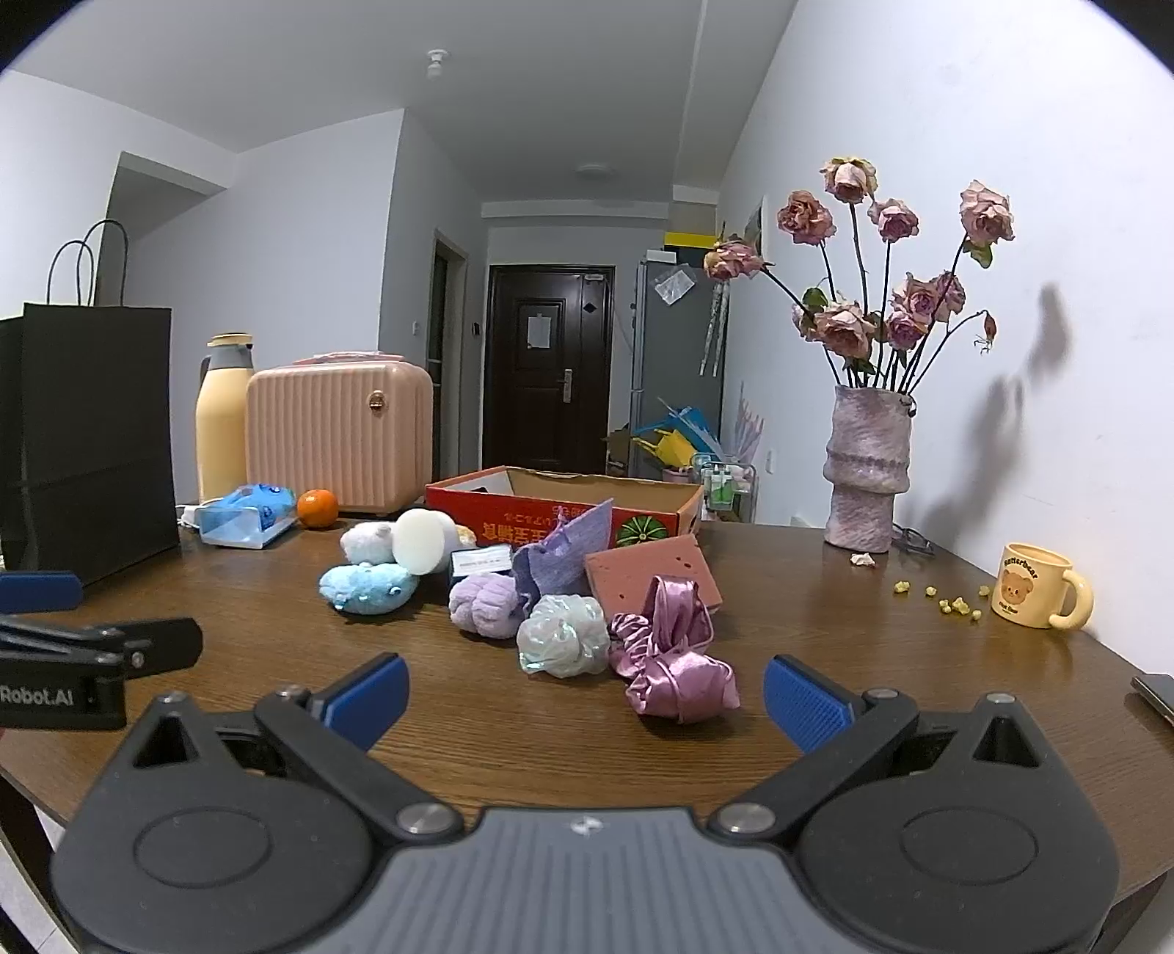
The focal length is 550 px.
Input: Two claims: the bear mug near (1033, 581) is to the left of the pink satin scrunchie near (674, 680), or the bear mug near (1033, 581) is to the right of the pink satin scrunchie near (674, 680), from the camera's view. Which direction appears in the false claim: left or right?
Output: left
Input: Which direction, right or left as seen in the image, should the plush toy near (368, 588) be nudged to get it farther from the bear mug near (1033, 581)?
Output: left
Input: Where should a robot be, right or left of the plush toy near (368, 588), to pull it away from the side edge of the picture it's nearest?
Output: right
